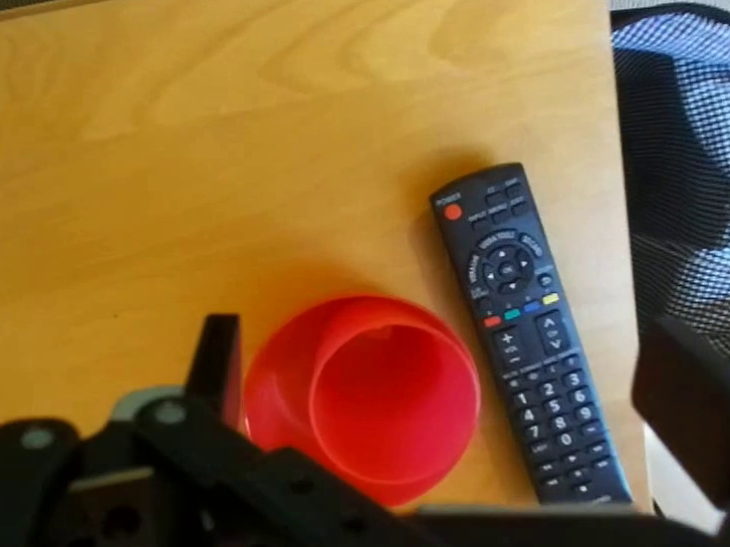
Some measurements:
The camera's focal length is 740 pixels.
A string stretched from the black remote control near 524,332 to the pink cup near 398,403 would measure 7.9 cm.
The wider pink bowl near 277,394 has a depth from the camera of 36.3 cm.
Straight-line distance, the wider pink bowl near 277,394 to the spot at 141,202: 12.5 cm.
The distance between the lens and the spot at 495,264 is 38.6 cm.
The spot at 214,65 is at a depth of 37.1 cm.
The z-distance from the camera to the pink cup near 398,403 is 37.1 cm.
